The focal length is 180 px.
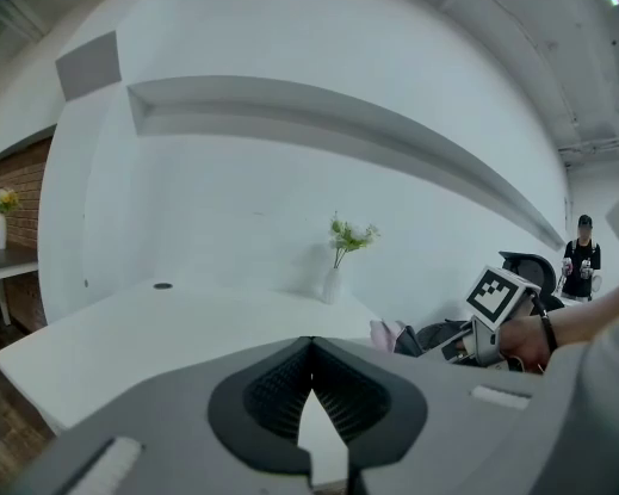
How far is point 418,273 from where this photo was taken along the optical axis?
769 mm

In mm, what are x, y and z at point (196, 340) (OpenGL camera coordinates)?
(-223, -184, -297)

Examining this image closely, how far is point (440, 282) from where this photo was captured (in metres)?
0.80

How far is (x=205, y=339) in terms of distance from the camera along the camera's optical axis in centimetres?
30.8

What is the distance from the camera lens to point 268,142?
610 mm

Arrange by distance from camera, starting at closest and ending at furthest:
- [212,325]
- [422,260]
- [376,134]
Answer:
1. [212,325]
2. [376,134]
3. [422,260]

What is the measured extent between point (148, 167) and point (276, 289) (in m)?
0.71

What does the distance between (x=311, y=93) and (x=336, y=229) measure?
479 mm

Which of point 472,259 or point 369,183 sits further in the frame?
point 472,259

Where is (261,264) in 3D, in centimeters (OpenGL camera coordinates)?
(-17.6, -6.2, -64.7)

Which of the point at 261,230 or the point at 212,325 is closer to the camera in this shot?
the point at 212,325

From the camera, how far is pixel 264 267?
25.57 inches

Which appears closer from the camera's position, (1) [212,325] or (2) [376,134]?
(1) [212,325]

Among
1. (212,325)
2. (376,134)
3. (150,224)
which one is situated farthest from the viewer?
(376,134)

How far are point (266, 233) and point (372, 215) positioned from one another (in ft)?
1.39

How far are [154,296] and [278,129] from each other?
0.71 meters

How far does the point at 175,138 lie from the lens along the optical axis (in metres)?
0.55

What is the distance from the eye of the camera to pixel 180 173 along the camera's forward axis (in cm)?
56.4

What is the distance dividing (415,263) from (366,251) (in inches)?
10.56

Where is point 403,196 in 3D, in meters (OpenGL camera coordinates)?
(0.412, 0.225, -0.721)

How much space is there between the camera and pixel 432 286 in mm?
794

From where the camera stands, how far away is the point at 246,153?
601 mm

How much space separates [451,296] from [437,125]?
0.85 metres
